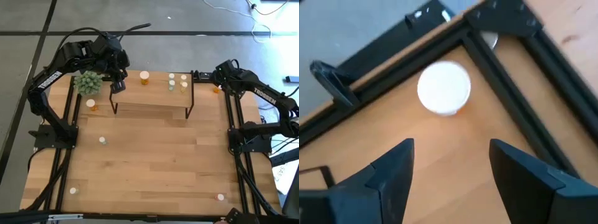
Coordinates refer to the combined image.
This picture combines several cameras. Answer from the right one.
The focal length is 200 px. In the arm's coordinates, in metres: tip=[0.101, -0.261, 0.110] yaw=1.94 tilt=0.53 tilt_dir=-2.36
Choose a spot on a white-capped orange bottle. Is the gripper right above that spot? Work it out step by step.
White-capped orange bottle: pixel (444, 88)
Where the gripper would land: (469, 140)
Offset right in the picture ≈ -0.016 m
Offset up in the picture ≈ 0.045 m
Picture right, in the arm's axes = (cos(yaw), sin(yaw)) = (cos(1.94), sin(1.94)) = (-0.361, 0.933)
Picture up, in the arm's axes = (-sin(yaw), cos(yaw)) = (-0.933, -0.361)
Move = offset right * picture right + offset up * picture up = -0.016 * (-0.361, 0.933) + 0.045 * (-0.933, -0.361) = (-0.036, -0.031) m
New position = tip + move = (0.101, -0.261) + (-0.036, -0.031) = (0.065, -0.292) m
Distance to move = sqrt((-0.036)^2 + (-0.031)^2) = 0.048 m
Lined up (within 0.02 m)? 0.048 >= 0.02, so no
